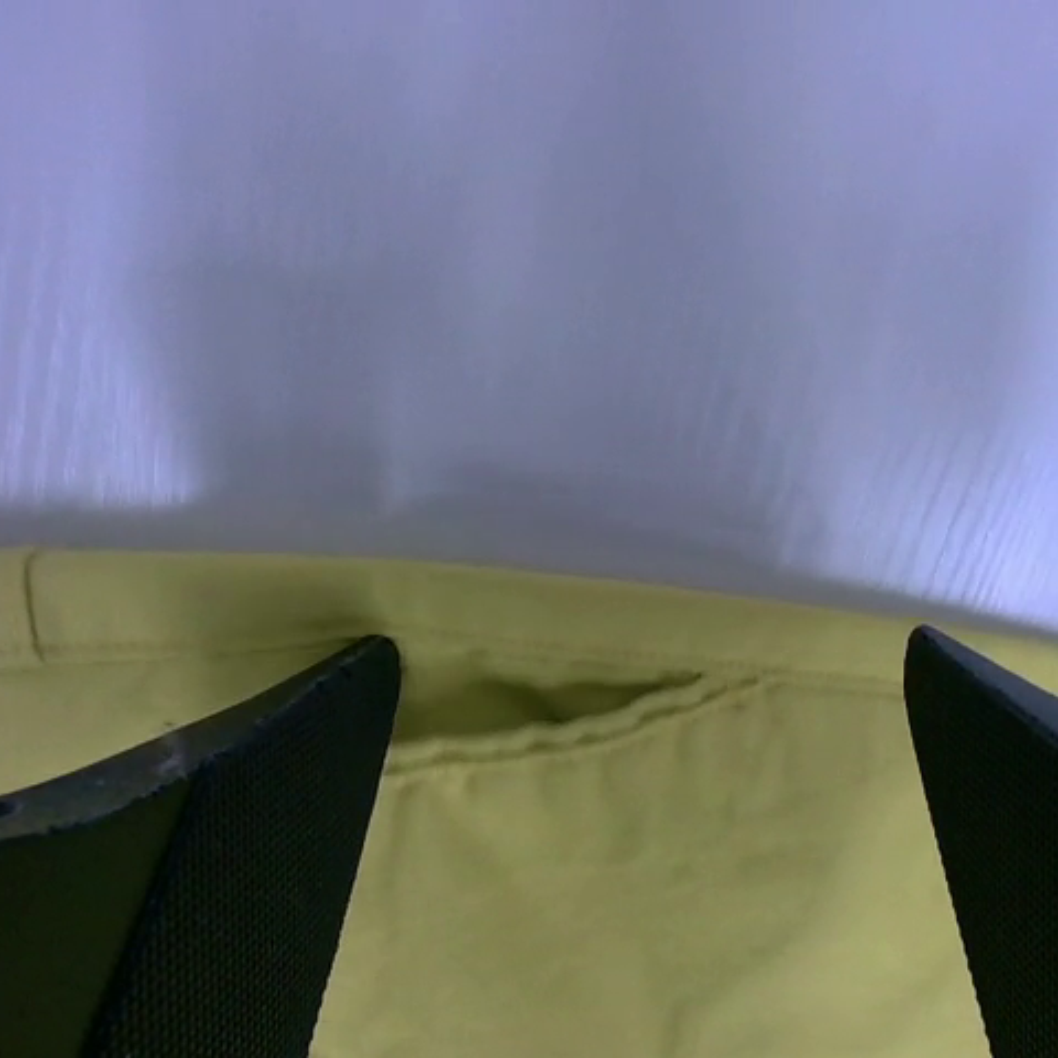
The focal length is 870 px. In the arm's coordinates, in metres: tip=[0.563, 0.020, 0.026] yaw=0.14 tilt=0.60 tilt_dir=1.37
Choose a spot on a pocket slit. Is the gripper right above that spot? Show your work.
Pocket slit: at (530, 706)
Where the gripper would land: (632, 623)
Offset right in the image ≈ -0.019 m
Offset up in the image ≈ -0.014 m
Image right, in the arm's axes = (cos(yaw), sin(yaw)) = (cos(0.14), sin(0.14)) = (0.990, 0.140)
Image up, in the arm's axes = (-sin(yaw), cos(yaw)) = (-0.140, 0.990)
Move = offset right × image right + offset up × image up = -0.019 × (0.990, 0.140) + (-0.014) × (-0.140, 0.990) = (-0.017, -0.017) m
New position = tip + move = (0.563, 0.020) + (-0.017, -0.017) = (0.546, 0.003) m
Length of the move = √((-0.017)² + (-0.017)²) = 0.024 m
Lined up (within 0.02 m)? 0.024 ≥ 0.02, so no
